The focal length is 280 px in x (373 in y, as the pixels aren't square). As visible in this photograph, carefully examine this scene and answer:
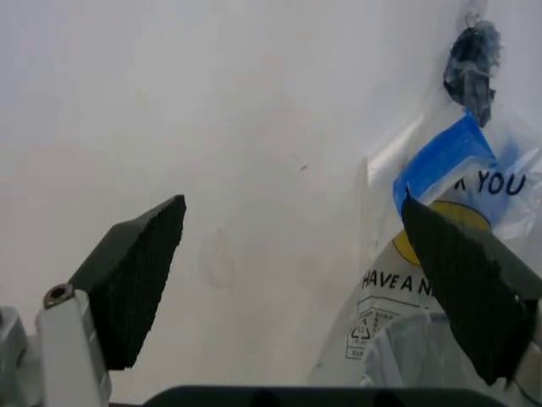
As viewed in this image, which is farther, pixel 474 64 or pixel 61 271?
pixel 61 271

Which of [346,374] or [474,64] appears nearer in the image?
[474,64]

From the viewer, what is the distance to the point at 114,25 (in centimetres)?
41.1

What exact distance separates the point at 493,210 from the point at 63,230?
0.718 meters

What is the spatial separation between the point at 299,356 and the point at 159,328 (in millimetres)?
271

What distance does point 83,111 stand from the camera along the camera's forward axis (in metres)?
0.437

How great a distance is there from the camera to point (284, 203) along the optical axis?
469mm

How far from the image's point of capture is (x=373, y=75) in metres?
0.424

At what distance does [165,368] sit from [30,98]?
0.422 m

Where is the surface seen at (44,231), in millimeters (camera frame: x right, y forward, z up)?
(-395, 479, -35)

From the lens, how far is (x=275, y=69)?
1.391 feet

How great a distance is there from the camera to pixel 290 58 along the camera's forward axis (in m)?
0.420

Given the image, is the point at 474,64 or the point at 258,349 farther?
the point at 258,349

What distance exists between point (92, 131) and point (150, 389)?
15.18 inches

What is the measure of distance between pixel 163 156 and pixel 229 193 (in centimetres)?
11.8

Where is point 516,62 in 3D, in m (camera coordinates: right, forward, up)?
(0.384, 0.420, 0.166)

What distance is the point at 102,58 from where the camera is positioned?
1.381ft

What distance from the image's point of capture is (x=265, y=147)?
449 millimetres

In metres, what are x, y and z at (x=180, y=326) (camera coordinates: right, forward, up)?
(-0.166, 0.518, -0.173)

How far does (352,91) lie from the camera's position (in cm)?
43.0

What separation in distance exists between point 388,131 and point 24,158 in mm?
604
